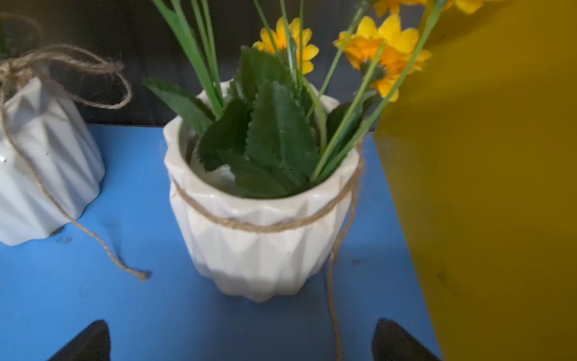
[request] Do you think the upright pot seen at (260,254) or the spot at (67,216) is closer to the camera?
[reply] The upright pot seen at (260,254).
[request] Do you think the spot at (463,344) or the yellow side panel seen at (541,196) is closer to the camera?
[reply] The yellow side panel seen at (541,196).
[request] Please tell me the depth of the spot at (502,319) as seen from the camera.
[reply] Roughly 12.1 centimeters.
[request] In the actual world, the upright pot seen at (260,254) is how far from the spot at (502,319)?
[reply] Roughly 9.8 centimeters.
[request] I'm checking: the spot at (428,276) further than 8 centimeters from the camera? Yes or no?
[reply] Yes.
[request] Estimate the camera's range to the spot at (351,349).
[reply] Roughly 14.7 centimeters.
